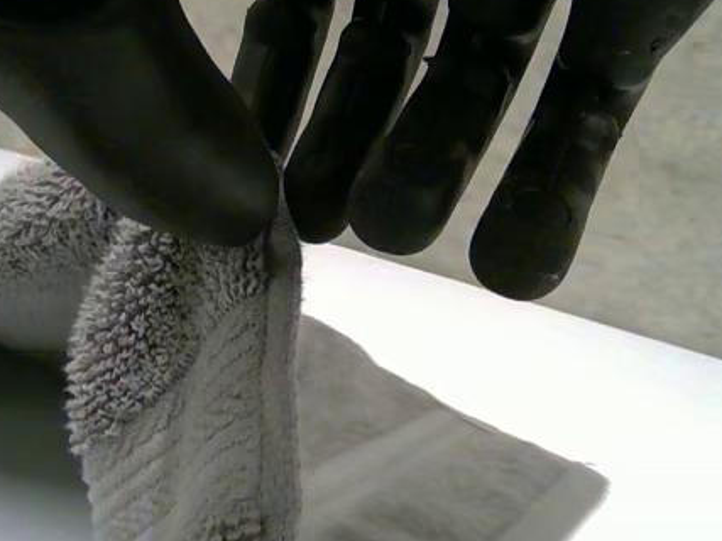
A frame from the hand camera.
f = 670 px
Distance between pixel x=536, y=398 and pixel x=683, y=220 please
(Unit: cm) 26.0
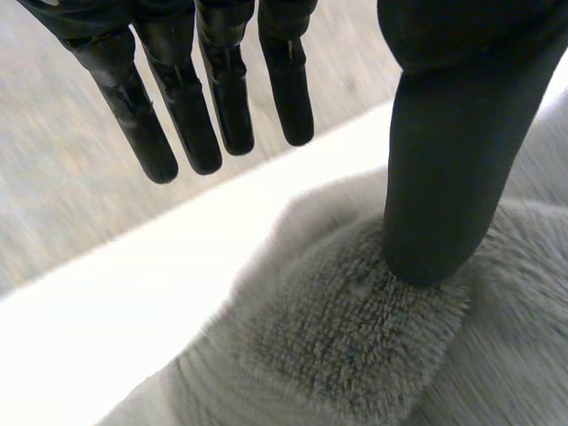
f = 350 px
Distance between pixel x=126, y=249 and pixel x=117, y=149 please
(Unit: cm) 17.2
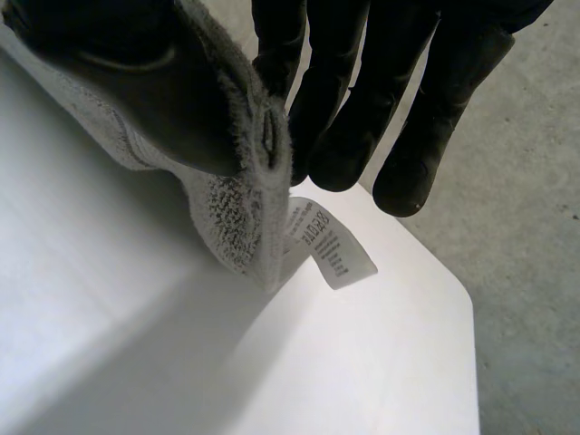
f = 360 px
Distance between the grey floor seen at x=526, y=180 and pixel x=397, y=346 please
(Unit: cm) 37.7
